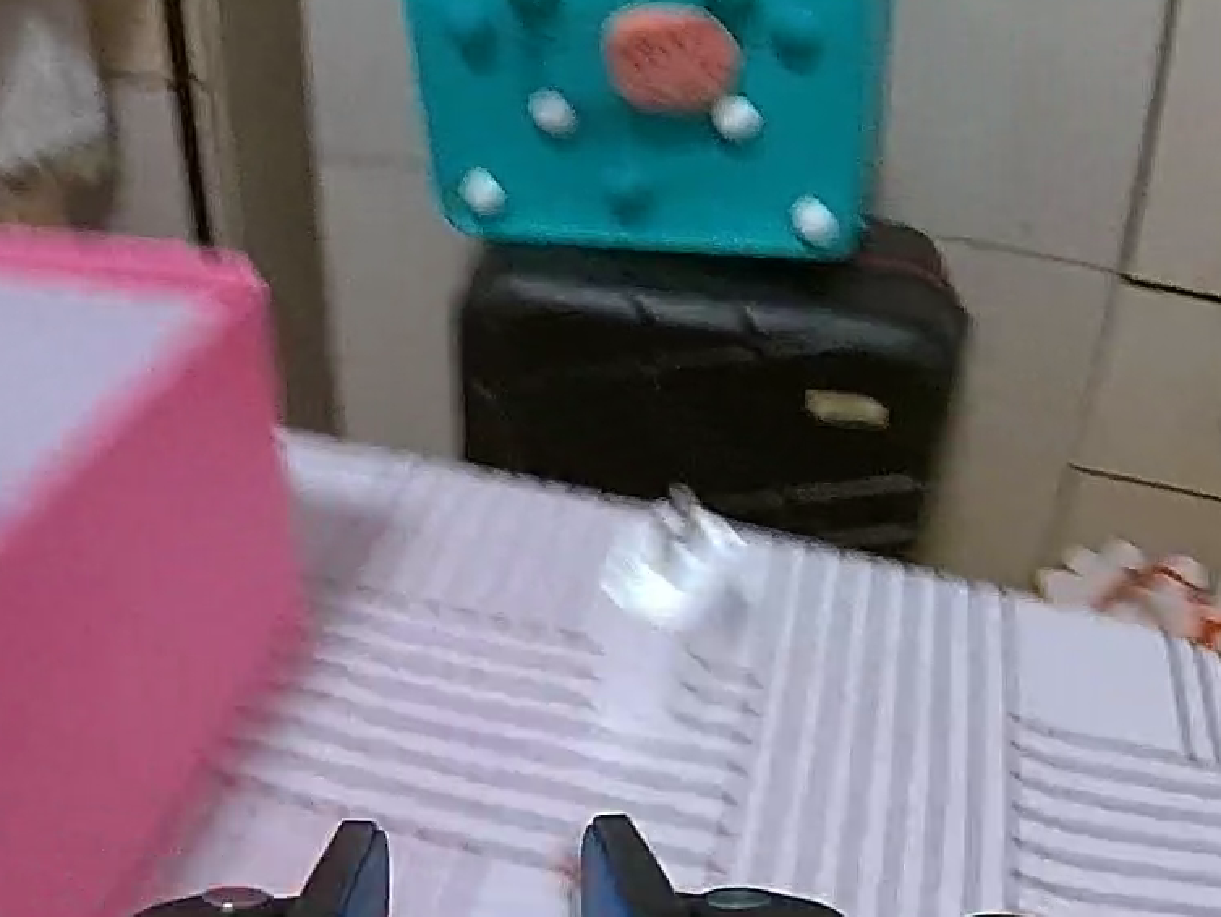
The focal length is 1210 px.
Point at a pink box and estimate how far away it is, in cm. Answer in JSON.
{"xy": [67, 397], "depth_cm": 31.9}
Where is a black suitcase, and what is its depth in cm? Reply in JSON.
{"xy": [786, 389], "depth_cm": 80.2}
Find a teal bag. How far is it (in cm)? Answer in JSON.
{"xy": [624, 75], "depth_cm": 72.1}
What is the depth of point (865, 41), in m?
0.696
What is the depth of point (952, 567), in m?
1.114
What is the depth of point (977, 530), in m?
1.084
